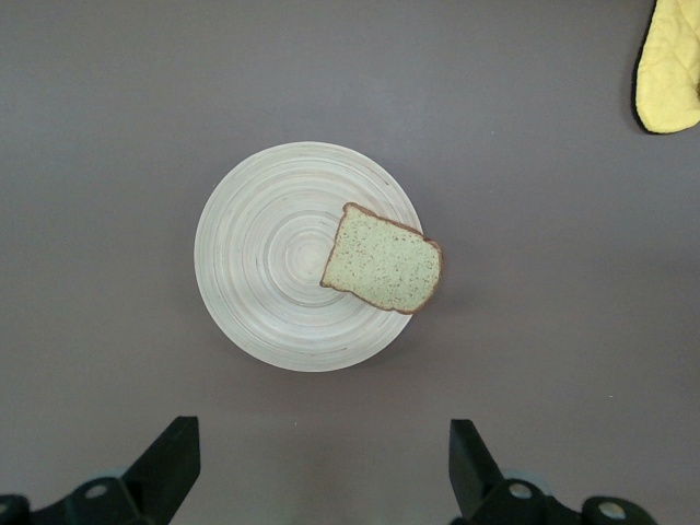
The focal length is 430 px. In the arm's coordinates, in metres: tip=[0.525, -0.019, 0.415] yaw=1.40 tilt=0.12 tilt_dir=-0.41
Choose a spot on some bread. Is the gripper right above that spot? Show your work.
Bread: pixel (383, 261)
Where the gripper would land: (353, 255)
Error right in the picture ≈ 0.037 m
Error up in the picture ≈ -0.007 m
Picture right, in the arm's axes = (cos(yaw), sin(yaw)) = (cos(1.40), sin(1.40)) = (0.170, 0.985)
Picture up, in the arm's axes = (-sin(yaw), cos(yaw)) = (-0.985, 0.170)
Move = error right × picture right + error up × picture up = 0.037 × (0.170, 0.985) + (-0.007) × (-0.985, 0.170) = (0.013, 0.035) m
Target = tip + move = (0.525, -0.019) + (0.013, 0.035) = (0.538, 0.016) m
Distance to move = √(0.013² + 0.035²) = 0.037 m
Lined up (within 0.02 m)? 0.037 ≥ 0.02, so no
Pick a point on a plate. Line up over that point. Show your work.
Plate: pixel (270, 218)
Where the gripper would land: (353, 255)
Error right in the picture ≈ -0.110 m
Error up in the picture ≈ 0.047 m
Picture right, in the arm's axes = (cos(yaw), sin(yaw)) = (cos(1.40), sin(1.40)) = (0.170, 0.985)
Picture up, in the arm's axes = (-sin(yaw), cos(yaw)) = (-0.985, 0.170)
Move = error right × picture right + error up × picture up = -0.110 × (0.170, 0.985) + 0.047 × (-0.985, 0.170) = (-0.065, -0.100) m
Target = tip + move = (0.525, -0.019) + (-0.065, -0.100) = (0.460, -0.119) m
Distance to move = √((-0.065)² + (-0.100)²) = 0.119 m
Lined up already (within 0.02 m)? 0.119 ≥ 0.02, so no
